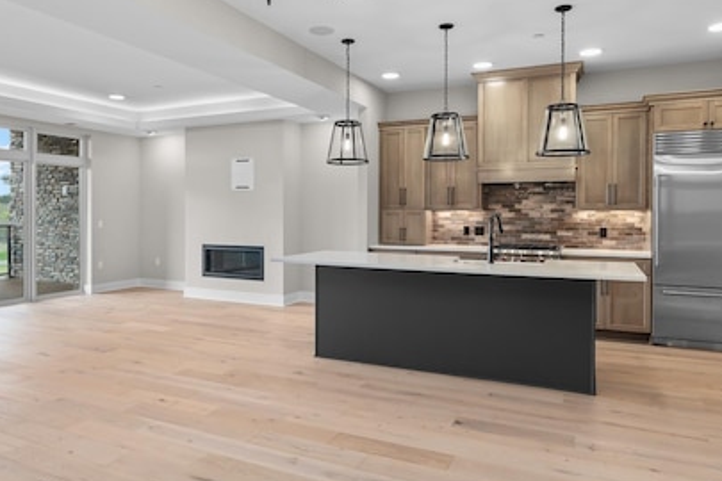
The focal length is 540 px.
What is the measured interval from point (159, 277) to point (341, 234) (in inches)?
142

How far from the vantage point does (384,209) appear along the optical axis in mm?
6976

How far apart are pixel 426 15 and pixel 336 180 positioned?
136 inches

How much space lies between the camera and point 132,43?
3883 millimetres

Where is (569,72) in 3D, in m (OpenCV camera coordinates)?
(2.14, -1.74, 5.65)

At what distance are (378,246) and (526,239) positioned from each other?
1.75m

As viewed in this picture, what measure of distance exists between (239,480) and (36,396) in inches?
77.3

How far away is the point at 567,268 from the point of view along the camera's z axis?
4.12m

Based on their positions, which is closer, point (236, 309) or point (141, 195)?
point (236, 309)

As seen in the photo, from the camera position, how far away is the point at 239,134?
7.72 m

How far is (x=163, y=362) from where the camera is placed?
15.1 ft

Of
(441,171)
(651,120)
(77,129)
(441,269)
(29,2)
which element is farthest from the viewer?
(77,129)

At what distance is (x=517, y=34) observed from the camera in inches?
188

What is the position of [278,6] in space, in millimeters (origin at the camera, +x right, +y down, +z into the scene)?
(-629, -1790, 4048)

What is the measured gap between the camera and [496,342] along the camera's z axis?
4.23 metres

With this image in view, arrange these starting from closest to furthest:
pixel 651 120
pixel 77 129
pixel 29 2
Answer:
pixel 29 2 → pixel 651 120 → pixel 77 129

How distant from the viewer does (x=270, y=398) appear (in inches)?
150

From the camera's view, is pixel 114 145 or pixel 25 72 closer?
pixel 25 72

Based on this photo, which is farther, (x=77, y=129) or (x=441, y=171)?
(x=77, y=129)

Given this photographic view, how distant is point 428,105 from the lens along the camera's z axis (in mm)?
6932

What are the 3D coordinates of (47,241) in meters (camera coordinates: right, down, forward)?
(-4.69, 0.01, 7.92)

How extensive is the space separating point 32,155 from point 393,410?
6.58 meters

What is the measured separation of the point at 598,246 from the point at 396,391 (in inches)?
135
